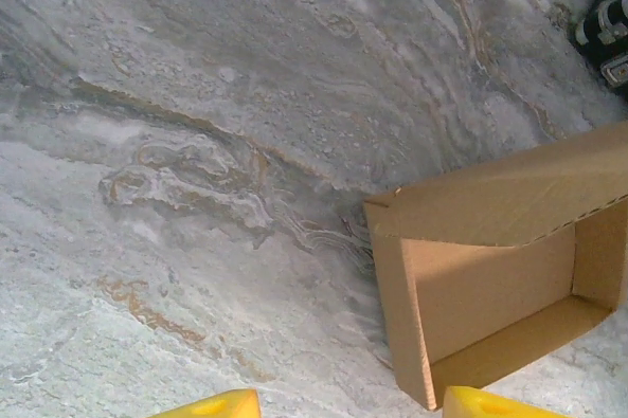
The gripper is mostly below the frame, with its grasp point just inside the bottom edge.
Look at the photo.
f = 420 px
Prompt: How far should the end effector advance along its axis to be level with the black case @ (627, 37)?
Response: 32.3cm

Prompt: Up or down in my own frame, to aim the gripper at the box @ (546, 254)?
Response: down

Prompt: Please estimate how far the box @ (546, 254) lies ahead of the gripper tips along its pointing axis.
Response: 25.0cm

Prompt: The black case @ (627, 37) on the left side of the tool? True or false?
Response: false

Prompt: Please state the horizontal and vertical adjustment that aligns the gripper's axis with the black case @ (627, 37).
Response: 23.2cm right; 8.8cm up

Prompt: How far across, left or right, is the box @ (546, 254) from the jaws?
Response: 16.8cm right

